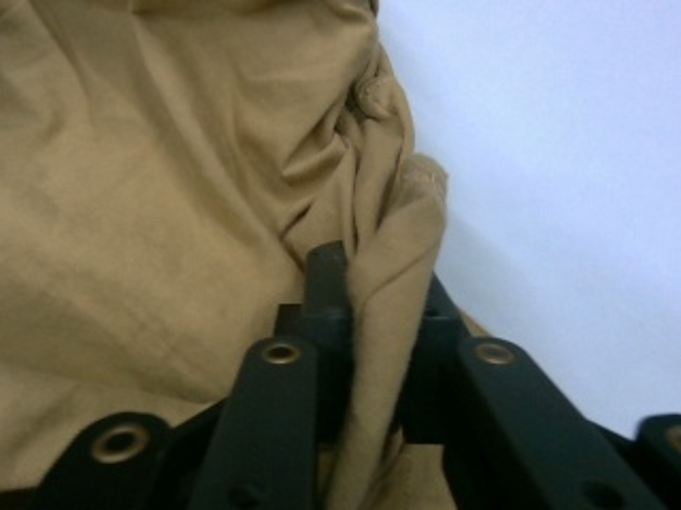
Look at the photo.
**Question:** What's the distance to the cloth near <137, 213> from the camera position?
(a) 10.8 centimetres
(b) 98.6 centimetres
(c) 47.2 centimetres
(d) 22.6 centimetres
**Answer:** a

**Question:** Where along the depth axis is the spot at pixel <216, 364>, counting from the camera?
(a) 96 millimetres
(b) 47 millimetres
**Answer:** a

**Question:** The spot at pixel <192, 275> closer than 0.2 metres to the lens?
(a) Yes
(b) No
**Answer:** a

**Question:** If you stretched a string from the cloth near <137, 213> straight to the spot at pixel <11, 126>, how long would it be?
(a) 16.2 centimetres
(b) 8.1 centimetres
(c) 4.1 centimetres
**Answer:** c

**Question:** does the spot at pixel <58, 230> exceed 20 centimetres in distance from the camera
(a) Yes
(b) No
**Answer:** b

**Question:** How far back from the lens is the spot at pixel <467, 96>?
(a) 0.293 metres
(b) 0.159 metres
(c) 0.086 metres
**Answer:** b

